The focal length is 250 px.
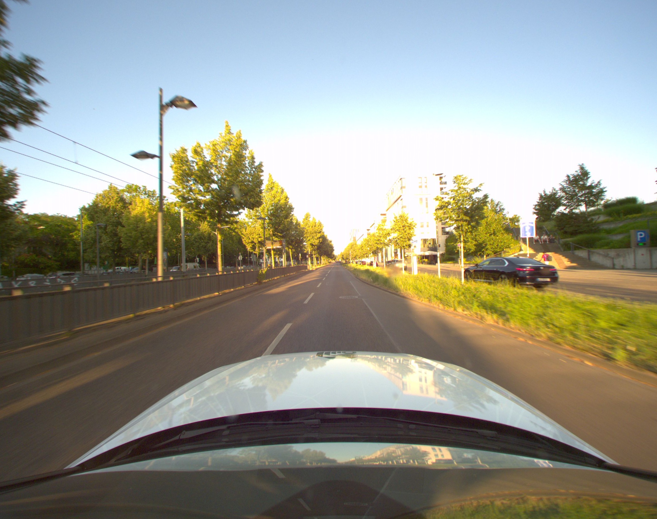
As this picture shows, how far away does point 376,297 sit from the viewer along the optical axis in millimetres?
10002

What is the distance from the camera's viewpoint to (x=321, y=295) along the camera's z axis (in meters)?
11.0

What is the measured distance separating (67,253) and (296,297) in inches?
2100

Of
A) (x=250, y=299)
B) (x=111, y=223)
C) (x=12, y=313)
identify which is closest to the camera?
(x=12, y=313)

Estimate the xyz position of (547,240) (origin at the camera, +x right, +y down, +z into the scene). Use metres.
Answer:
(25.05, -2.06, 28.70)

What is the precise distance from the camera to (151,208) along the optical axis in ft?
70.7

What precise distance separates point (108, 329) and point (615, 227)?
1544 inches

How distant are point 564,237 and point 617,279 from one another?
18.8m

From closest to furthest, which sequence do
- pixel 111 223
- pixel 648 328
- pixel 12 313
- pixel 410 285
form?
pixel 12 313
pixel 648 328
pixel 410 285
pixel 111 223

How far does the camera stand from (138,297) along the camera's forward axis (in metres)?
6.15

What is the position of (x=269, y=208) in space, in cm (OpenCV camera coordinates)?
(-532, -411, 2061)

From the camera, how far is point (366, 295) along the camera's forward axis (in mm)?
10820

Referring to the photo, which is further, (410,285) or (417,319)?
(410,285)

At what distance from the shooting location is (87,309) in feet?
16.2

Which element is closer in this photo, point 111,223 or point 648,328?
point 648,328

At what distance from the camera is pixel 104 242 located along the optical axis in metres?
28.3

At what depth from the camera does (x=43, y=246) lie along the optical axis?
38662 millimetres

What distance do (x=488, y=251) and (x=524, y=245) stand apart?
377 centimetres

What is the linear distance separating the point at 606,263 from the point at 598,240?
2.73m

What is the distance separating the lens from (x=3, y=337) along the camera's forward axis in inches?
144

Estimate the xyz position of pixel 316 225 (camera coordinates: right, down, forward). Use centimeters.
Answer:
(-329, -654, 4940)

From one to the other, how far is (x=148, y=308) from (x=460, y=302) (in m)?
8.74
